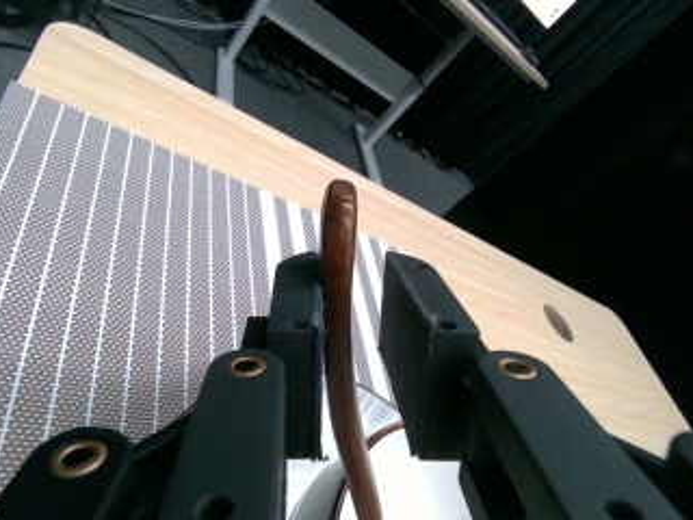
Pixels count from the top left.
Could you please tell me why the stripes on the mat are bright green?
The stripes on the mat are actually white, not bright green.
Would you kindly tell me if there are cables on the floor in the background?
Yes, there are.
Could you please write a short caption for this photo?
A black gripper is positioned around a slender, glossy brown object above a light wooden table.
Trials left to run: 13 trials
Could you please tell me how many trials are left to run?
There are 13 trials left to run.
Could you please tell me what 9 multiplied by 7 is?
It is 63.
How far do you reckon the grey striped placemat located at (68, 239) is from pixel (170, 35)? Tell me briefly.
184.8 centimeters
